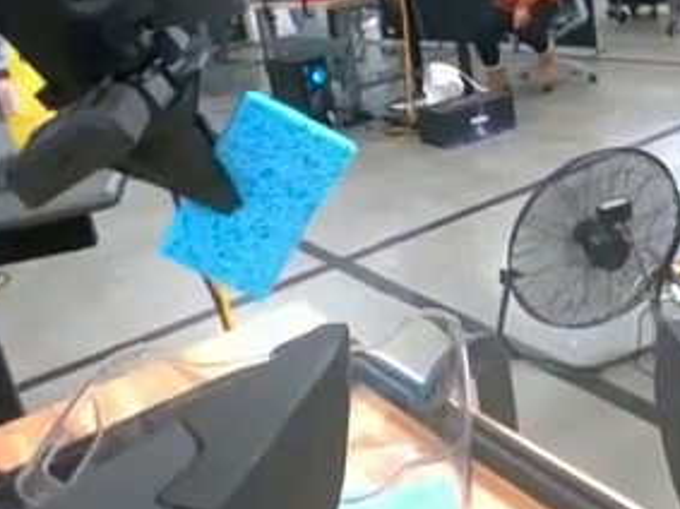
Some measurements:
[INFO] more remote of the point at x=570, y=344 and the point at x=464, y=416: The point at x=570, y=344
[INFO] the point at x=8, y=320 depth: 3.1 m
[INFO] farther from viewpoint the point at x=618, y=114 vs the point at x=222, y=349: The point at x=618, y=114
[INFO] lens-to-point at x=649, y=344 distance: 2.1 m
